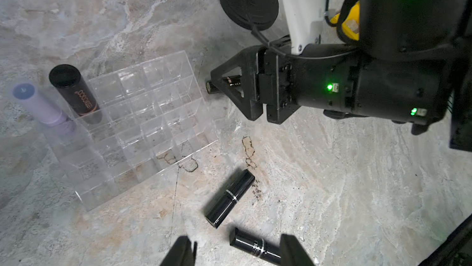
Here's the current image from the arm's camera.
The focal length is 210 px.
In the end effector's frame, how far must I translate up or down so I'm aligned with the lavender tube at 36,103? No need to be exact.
Up by 3 centimetres.
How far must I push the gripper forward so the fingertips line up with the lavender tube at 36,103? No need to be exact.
Approximately 8 centimetres.
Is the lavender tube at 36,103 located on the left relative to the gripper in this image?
Yes.
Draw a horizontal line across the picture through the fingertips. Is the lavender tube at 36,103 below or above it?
Above.
